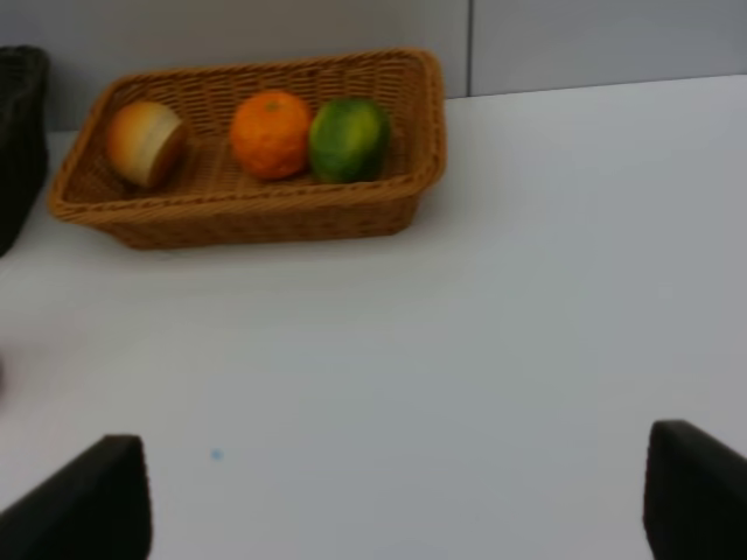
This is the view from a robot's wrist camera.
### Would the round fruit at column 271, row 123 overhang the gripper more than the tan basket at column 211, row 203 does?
No.

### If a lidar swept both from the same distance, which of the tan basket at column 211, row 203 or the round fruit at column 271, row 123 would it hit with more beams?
The tan basket.

